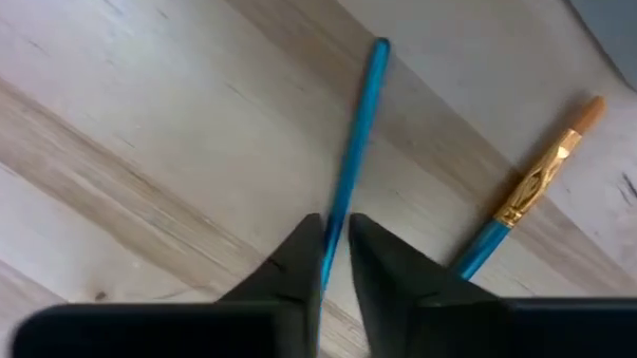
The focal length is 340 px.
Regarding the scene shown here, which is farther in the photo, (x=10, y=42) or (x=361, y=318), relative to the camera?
(x=361, y=318)

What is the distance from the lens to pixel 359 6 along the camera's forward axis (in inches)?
3.25

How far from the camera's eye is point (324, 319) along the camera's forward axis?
0.362 feet

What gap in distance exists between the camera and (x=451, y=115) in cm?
9.2

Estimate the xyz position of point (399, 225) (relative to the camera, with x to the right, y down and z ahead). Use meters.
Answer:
(0.024, 0.014, 0.101)

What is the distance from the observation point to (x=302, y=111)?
0.090 meters

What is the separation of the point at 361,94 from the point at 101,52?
6.6cm

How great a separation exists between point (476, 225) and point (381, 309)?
0.041 m

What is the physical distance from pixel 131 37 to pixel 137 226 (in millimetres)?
52

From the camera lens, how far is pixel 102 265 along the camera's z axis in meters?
0.102

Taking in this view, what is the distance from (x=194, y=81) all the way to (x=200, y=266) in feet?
0.178

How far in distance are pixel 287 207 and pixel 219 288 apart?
3.5 centimetres

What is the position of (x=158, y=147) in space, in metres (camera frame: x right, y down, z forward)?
(-0.043, -0.009, 0.091)

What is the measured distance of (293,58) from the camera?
0.281 feet

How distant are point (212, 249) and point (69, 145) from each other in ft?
0.158

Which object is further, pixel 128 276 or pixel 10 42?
pixel 128 276

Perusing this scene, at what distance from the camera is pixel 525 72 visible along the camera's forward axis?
0.089m

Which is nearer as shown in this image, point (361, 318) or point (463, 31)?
point (463, 31)

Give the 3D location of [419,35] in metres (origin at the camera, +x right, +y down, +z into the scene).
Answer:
(0.025, -0.036, 0.085)

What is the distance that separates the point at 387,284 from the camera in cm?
7.8

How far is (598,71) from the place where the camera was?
0.089m
